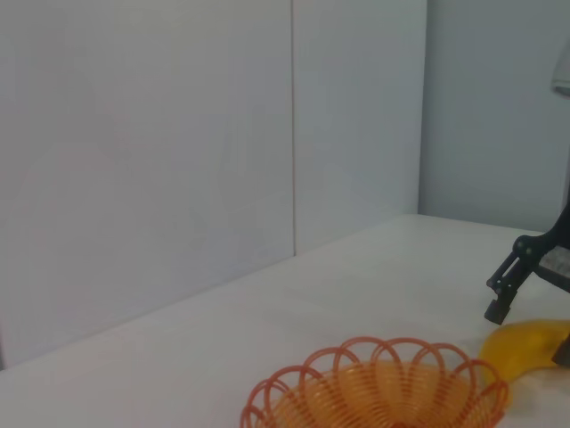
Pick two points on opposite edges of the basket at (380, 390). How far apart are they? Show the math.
Physical size ≈ 15.3 cm
Opposite edges: (261, 382), (503, 382)
Size in the image = 503 - 261 = 242 px
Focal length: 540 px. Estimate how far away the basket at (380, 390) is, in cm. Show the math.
Depth = focal length · physical size / size in the image = 540 · 15.3 / 242 = 34.1 cm
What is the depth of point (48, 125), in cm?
45.0
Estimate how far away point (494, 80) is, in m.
0.87
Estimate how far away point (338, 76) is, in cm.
75.1
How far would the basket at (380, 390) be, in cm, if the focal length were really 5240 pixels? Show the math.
Depth = focal length · physical size / size in the image = 5240 · 15.3 / 242 = 331.3 cm
